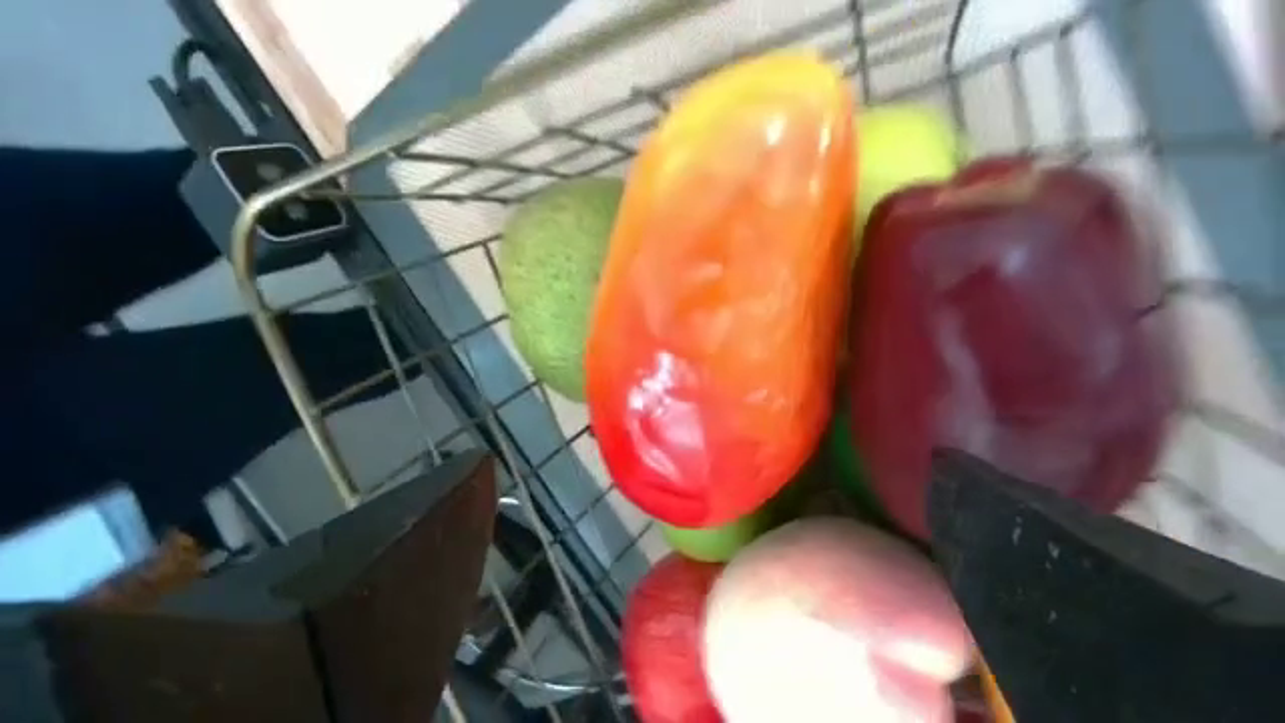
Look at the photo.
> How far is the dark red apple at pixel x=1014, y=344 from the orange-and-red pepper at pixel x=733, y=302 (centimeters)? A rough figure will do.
5cm
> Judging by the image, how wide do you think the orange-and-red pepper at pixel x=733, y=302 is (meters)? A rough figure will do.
0.05m
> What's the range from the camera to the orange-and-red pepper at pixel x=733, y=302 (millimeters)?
134mm
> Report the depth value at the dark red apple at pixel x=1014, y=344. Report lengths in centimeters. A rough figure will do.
12cm
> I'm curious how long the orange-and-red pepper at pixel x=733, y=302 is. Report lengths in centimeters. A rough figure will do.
11cm
